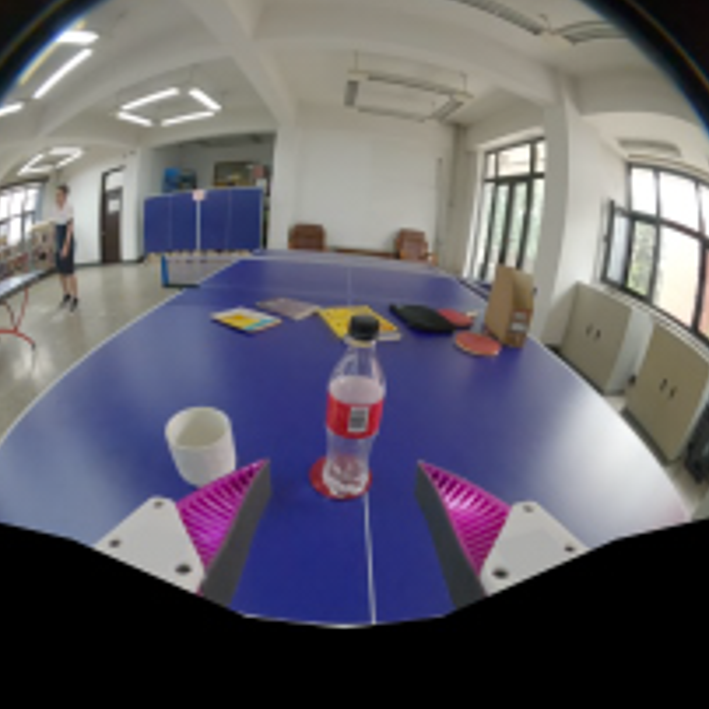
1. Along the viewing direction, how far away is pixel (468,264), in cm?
588.1 cm
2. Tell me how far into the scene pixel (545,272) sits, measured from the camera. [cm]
289.2 cm
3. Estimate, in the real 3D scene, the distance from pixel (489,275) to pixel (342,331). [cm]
524.5 cm
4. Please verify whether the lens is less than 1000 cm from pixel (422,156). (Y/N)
Y
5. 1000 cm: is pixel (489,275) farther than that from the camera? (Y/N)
N
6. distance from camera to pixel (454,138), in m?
5.282 m
